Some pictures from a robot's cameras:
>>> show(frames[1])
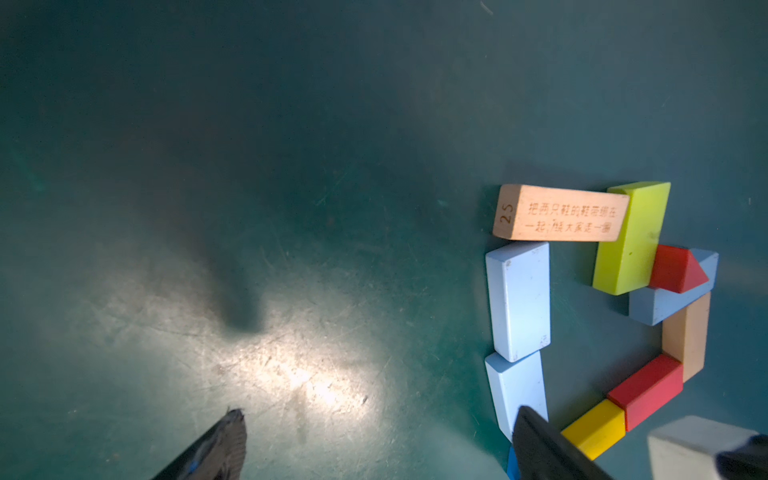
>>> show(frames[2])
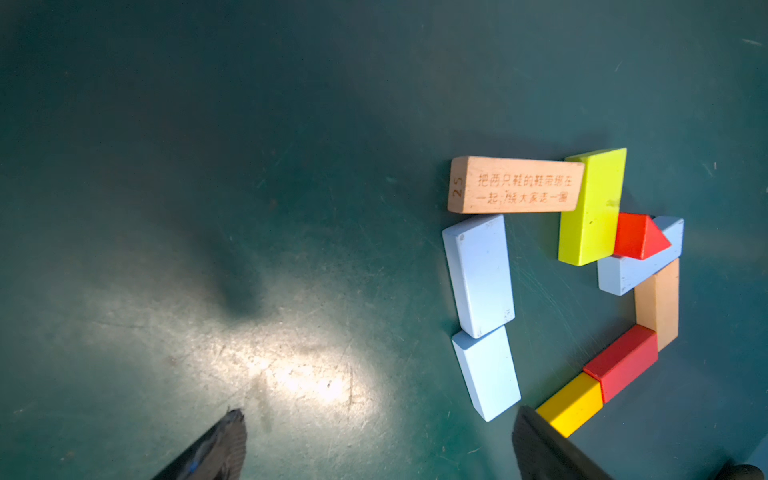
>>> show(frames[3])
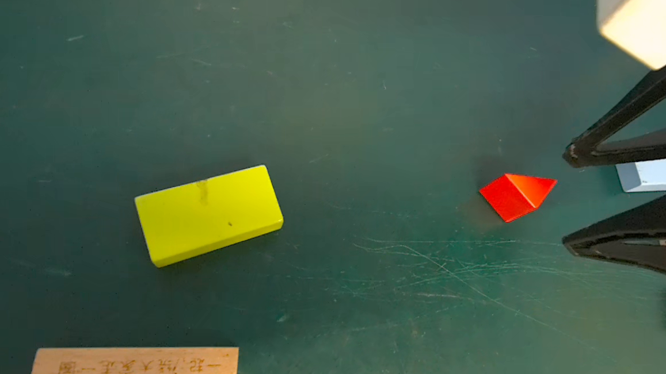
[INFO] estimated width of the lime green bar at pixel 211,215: 3.2 centimetres
